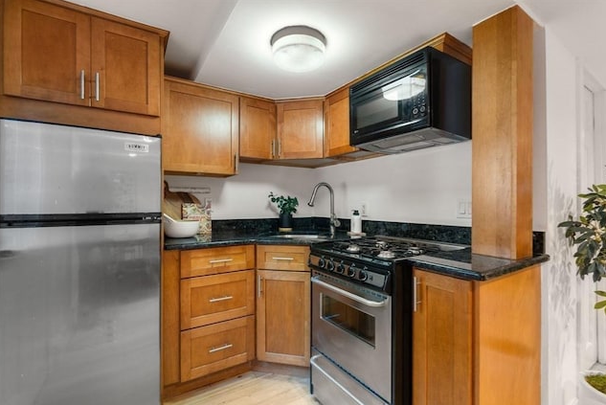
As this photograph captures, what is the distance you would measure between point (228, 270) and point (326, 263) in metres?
0.74

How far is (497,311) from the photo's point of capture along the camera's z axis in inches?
49.1

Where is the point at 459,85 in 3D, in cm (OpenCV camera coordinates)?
(88, -66, 164)

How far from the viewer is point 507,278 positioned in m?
1.30

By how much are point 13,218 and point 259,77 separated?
5.30 feet

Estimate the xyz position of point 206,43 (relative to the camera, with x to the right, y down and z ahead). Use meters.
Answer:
(-0.60, -0.99, 1.82)

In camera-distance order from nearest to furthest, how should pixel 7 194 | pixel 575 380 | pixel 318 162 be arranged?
pixel 7 194 → pixel 575 380 → pixel 318 162

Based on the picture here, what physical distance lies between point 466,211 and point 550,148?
0.54m

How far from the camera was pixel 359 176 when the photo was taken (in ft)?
8.68

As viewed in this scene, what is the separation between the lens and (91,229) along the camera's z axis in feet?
4.78

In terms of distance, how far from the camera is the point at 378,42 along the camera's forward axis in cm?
169

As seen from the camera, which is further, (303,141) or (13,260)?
(303,141)

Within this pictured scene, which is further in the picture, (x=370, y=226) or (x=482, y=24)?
(x=370, y=226)

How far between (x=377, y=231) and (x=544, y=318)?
119 cm

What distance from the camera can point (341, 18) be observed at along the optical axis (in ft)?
4.84

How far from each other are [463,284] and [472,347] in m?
0.25

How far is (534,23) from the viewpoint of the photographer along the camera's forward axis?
1479 millimetres

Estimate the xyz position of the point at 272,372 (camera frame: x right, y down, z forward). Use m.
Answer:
(-0.23, 1.27, 2.17)

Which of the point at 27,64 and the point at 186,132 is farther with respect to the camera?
the point at 186,132

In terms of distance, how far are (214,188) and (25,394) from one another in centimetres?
171

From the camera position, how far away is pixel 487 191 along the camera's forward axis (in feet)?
4.85

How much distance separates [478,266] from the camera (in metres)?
1.23

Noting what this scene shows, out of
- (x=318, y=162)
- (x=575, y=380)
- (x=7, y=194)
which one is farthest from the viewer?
(x=318, y=162)
